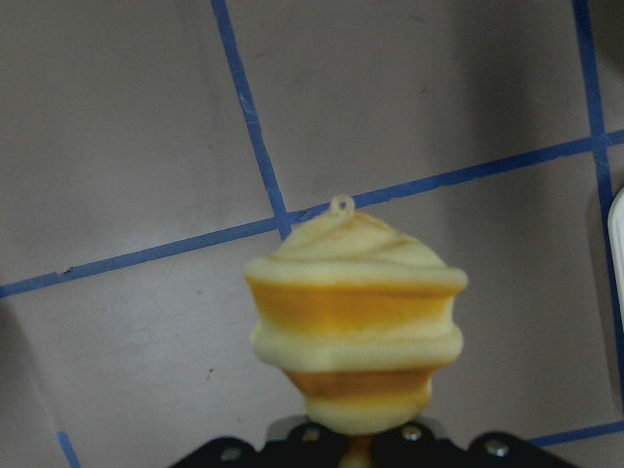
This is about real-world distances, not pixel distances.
Distance (the point at 481,276, the point at 409,271): 10.2 inches.
depth of the point at 56,85: 13.1 inches.
nearer item, the point at 262,203 vs the point at 409,271: The point at 409,271.
